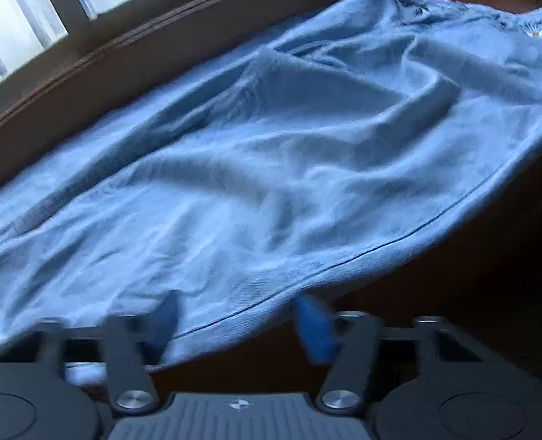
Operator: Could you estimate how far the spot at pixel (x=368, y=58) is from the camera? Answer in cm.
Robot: around 30.9 centimetres
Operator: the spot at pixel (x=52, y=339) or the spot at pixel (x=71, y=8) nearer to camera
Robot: the spot at pixel (x=52, y=339)
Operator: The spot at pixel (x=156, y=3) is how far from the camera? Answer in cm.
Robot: around 48.2 centimetres
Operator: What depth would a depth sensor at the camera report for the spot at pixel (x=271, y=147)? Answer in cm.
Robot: around 25.9 centimetres
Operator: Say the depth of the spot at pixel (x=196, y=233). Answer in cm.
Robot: around 23.8 centimetres
